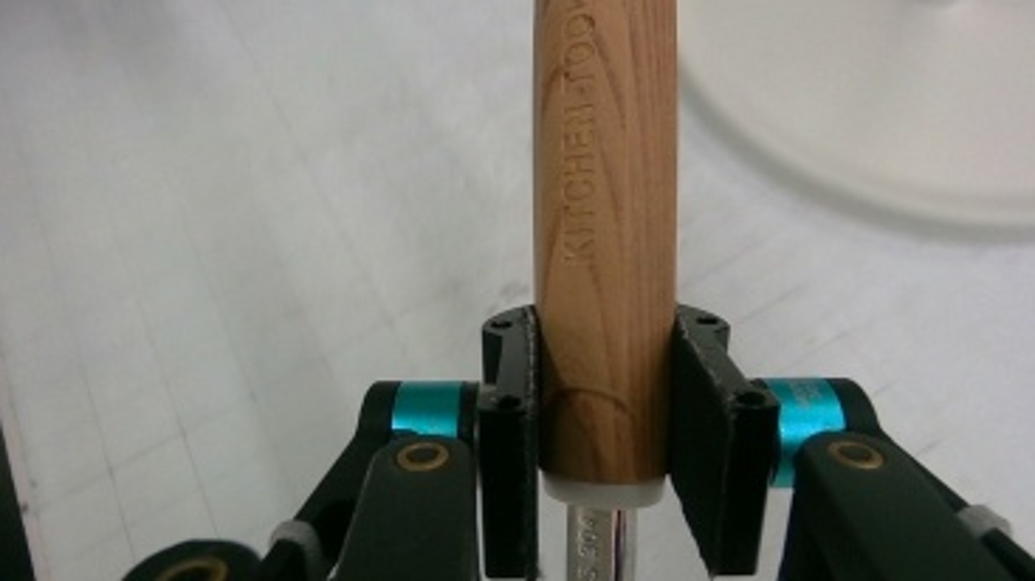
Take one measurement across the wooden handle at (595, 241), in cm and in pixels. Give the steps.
Real span ≈ 2.1 cm
Endpoints: (537, 241), (675, 241)
Span in the image = 675 - 537 = 138 px
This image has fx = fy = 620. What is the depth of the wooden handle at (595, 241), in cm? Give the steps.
Distance = focal length · real span / span in the image = 620 · 2.1 / 138 = 9.4 cm
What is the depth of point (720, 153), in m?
0.213
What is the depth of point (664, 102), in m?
0.094
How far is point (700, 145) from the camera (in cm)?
21.5
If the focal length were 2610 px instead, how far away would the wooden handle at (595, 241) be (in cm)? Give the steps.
Distance = focal length · real span / span in the image = 2610 · 2.1 / 138 = 39.7 cm
